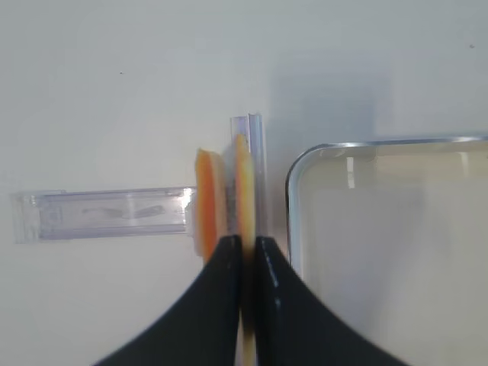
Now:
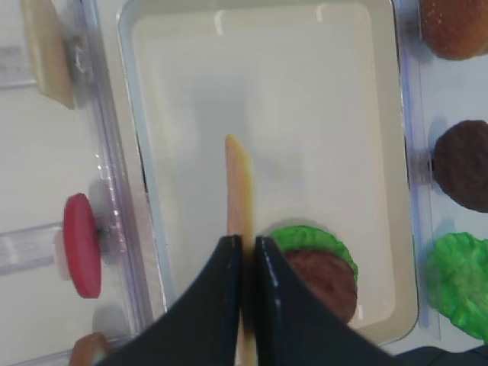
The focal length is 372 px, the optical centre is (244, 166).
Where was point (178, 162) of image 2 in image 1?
hidden
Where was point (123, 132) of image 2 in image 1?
hidden
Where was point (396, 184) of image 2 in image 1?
out of view
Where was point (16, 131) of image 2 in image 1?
[167, 277]
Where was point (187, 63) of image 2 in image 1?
[358, 217]
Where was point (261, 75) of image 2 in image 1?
[452, 238]
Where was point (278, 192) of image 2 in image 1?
out of view
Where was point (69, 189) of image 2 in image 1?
hidden
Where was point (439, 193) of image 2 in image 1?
out of view
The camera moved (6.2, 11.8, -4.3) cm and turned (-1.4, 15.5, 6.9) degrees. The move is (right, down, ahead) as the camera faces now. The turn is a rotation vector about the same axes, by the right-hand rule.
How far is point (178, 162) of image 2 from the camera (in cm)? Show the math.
In image 1: hidden, so can't triangulate
Depth ~ 34.1 cm
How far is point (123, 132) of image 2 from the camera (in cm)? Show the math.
In image 1: hidden, so can't triangulate
Depth ~ 32.7 cm
